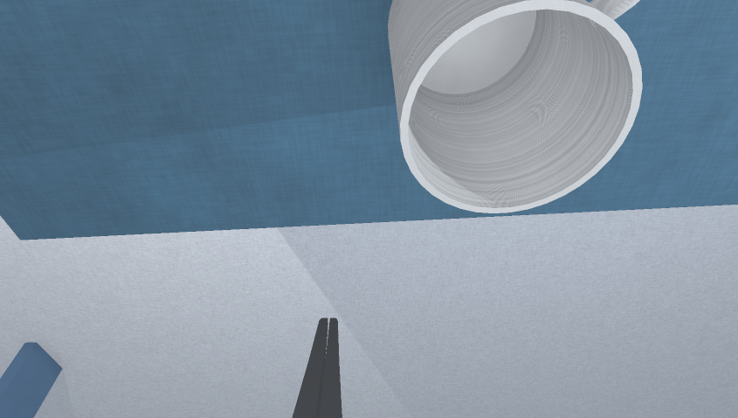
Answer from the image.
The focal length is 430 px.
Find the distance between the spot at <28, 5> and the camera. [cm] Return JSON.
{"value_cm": 23.6}

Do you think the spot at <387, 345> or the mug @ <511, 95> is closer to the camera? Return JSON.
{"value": "mug @ <511, 95>"}

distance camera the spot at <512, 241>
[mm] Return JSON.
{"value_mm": 1212}

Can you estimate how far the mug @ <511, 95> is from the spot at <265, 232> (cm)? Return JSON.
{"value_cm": 101.8}

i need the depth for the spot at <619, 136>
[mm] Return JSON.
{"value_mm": 160}

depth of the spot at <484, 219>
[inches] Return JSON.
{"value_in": 45.5}

